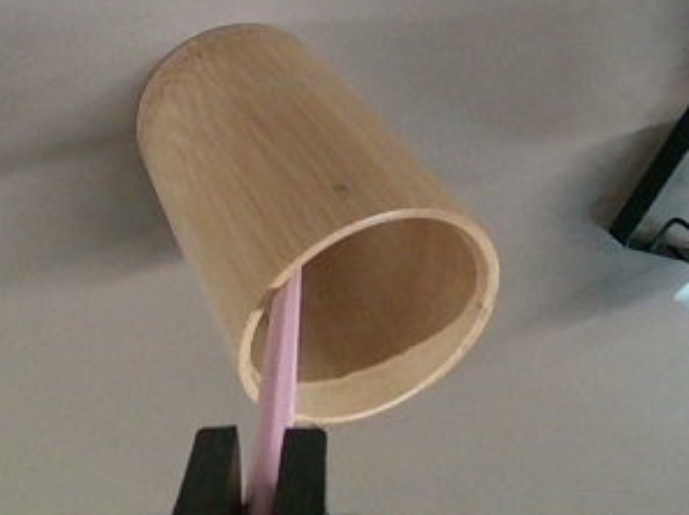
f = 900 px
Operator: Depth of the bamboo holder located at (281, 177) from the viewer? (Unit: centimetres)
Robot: 26cm.
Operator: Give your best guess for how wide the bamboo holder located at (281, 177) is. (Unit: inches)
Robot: 3in.
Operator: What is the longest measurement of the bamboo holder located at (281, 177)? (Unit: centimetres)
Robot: 14cm.
